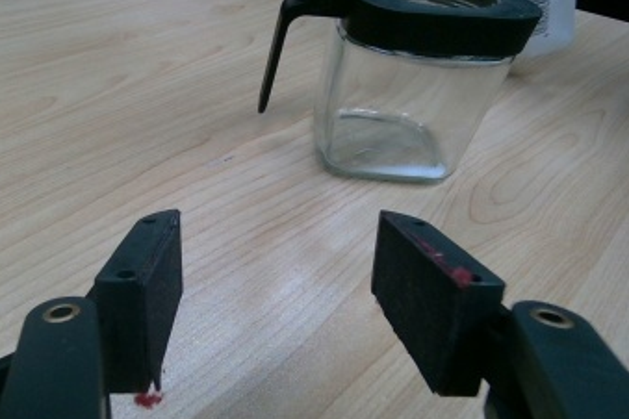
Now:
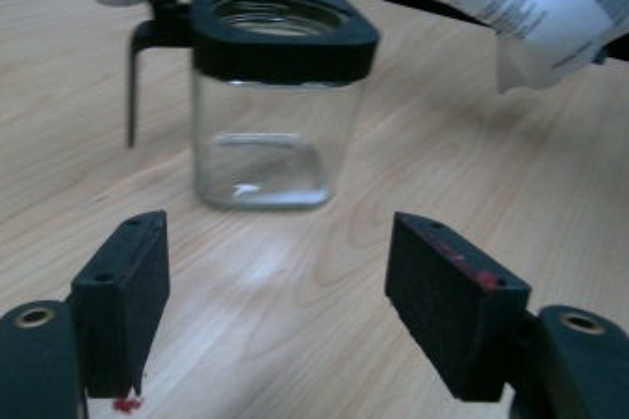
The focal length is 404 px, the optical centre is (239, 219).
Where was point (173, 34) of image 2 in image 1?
[332, 2]
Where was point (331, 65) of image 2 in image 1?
[488, 39]
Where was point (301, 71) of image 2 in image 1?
[457, 43]
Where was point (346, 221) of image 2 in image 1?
[464, 198]
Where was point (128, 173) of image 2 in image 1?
[251, 137]
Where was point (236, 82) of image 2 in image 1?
[390, 51]
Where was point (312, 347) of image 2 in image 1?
hidden
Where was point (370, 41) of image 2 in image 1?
[532, 16]
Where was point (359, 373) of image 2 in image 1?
hidden
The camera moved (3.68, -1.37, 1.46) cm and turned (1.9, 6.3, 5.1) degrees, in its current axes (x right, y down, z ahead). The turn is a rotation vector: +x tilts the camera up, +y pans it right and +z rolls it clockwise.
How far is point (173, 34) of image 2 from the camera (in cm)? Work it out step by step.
In image 1: (332, 2)
Lens distortion: small
Corrected for the turn = (332, 2) rotated by (-1.9, -6.3, -5.1) degrees = (267, 17)
Disparity in x = 267 - 173 = 94 px
Pixels from centre = 267 - 239 = 28 px
Depth = (focal length * move right - pixels from centre * move ahead) / disparity = (404 * 3.68 - 28 * 1.46) / 94 = (1486.72 - 40.88) / 94 = 1445.84 / 94 = 15.4 cm
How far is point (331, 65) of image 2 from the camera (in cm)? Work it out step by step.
In image 1: (488, 39)
Lens distortion: small
Corrected for the turn = (488, 39) rotated by (-1.9, -6.3, -5.1) degrees = (413, 46)
Disparity in x = 413 - 331 = 82 px
Pixels from centre = 413 - 239 = 174 px
Depth = (focal length * move right - pixels from centre * move ahead) / disparity = (404 * 3.68 - 174 * 1.46) / 82 = (1486.72 - 254.04) / 82 = 1232.68 / 82 = 15.0 cm
